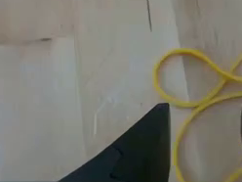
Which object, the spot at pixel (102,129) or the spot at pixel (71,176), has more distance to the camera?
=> the spot at pixel (102,129)
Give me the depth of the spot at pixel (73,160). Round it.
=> 0.14 m
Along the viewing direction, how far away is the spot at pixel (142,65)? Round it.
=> 0.14 m
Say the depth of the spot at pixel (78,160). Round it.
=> 0.14 m
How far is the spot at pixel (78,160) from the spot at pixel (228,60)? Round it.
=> 0.08 m
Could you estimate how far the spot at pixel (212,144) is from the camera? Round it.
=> 0.13 m
